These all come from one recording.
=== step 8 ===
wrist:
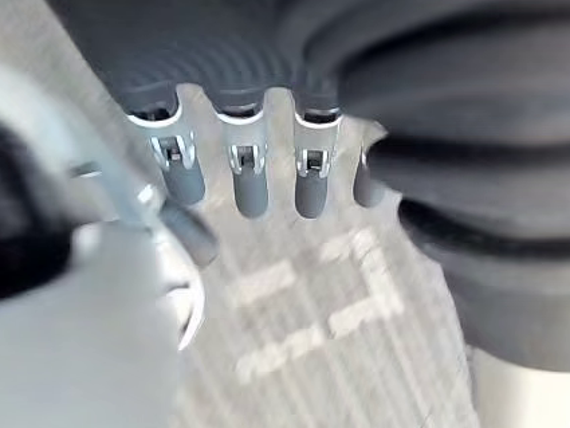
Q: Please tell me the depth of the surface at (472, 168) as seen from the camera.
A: 6.1 centimetres
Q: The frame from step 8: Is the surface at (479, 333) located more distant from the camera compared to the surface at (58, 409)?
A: no
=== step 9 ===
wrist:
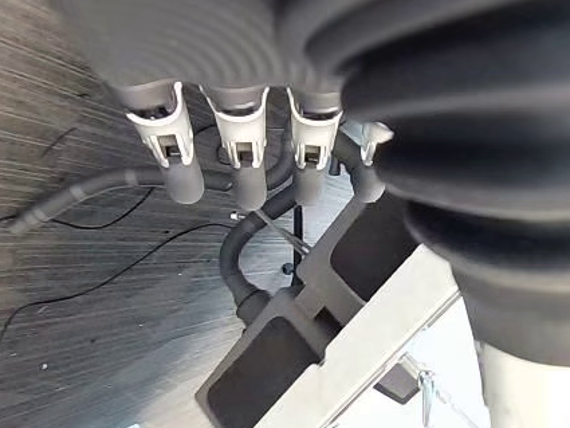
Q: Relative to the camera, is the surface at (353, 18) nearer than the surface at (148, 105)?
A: yes
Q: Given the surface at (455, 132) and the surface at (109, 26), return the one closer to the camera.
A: the surface at (455, 132)
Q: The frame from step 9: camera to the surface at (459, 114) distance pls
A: 6.2 centimetres
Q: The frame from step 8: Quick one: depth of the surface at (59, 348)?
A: 14.8 centimetres
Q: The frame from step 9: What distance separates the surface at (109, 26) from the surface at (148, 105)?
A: 3.7 centimetres
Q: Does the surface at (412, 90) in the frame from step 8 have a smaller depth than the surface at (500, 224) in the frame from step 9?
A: yes
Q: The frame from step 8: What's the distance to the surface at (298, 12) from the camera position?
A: 6.5 centimetres
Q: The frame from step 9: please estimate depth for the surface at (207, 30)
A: 8.2 centimetres
